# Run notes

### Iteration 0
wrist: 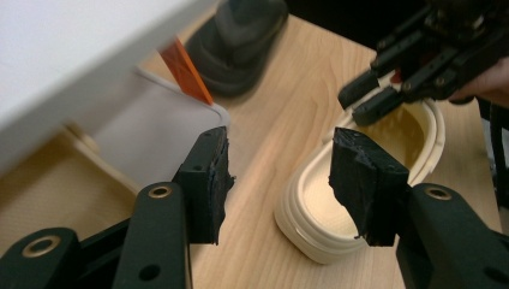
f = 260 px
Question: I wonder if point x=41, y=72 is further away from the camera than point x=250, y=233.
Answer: No

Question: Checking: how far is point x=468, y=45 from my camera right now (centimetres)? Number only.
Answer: 19.9

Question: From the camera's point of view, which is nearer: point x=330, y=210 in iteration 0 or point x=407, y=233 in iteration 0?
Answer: point x=407, y=233 in iteration 0


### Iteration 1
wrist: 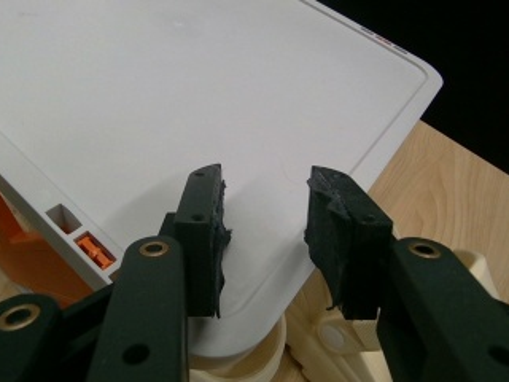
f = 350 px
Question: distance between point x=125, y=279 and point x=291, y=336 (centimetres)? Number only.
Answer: 22.3

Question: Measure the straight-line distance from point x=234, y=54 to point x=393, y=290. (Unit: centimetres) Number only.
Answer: 14.8

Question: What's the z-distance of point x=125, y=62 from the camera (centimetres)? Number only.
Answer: 15.3

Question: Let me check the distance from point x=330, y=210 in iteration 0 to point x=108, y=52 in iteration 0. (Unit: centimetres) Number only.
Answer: 21.2

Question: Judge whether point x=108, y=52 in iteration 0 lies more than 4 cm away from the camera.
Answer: Yes


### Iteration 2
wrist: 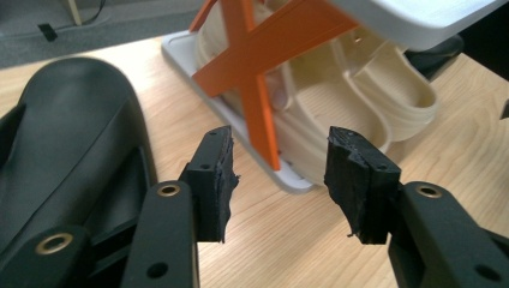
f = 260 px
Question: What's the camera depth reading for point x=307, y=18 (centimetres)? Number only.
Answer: 15.2

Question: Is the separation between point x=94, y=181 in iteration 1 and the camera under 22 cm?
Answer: Yes

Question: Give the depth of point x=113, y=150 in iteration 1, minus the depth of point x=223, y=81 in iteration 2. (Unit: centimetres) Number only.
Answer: -12.7

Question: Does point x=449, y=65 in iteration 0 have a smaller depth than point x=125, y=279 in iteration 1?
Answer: No

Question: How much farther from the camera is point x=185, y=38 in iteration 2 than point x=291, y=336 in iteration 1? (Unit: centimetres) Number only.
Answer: 8.1

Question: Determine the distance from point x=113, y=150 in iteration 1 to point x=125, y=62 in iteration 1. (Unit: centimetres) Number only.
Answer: 5.5

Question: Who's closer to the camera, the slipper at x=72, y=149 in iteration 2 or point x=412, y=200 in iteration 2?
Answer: point x=412, y=200 in iteration 2

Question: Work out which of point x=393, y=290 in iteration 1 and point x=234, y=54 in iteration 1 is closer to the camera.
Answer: point x=393, y=290 in iteration 1

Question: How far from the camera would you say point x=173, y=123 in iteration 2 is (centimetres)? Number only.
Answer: 26.6

